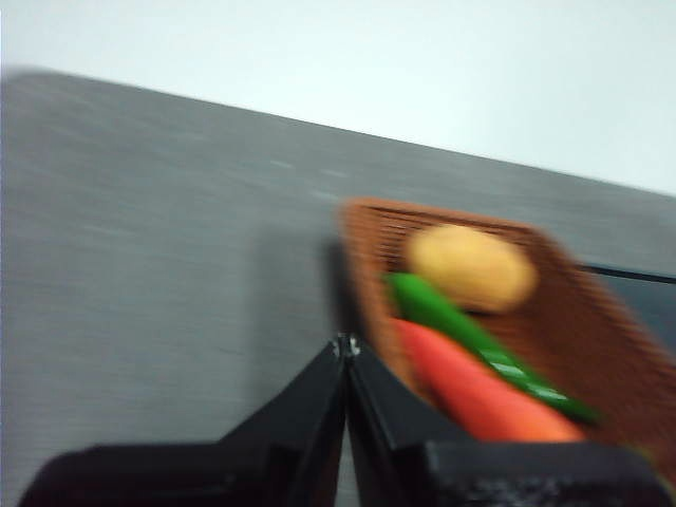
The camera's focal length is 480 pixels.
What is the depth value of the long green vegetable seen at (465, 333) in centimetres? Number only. 31
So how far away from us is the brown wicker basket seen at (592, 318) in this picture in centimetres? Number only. 34
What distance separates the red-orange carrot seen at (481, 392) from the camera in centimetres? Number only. 26
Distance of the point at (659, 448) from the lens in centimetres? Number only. 27
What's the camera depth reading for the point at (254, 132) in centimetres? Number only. 64
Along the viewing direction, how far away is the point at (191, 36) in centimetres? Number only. 65
